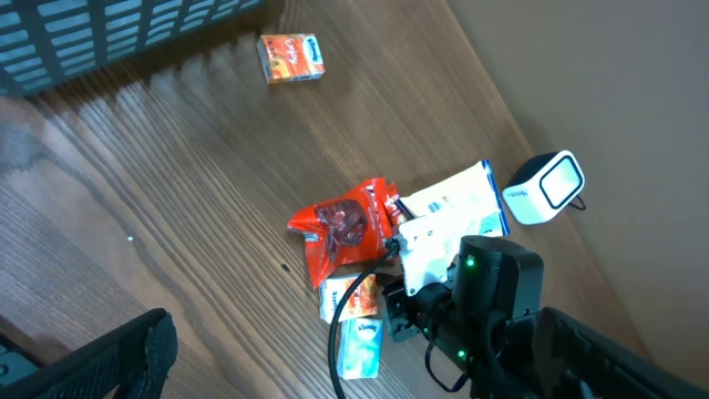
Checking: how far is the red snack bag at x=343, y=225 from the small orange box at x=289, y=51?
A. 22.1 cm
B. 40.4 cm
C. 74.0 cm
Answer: A
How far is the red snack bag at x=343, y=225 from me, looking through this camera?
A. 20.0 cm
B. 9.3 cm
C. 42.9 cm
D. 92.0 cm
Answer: C
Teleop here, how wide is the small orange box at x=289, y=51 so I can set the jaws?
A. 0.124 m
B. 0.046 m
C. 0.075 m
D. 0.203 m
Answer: C
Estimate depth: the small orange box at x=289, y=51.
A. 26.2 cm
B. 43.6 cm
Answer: B
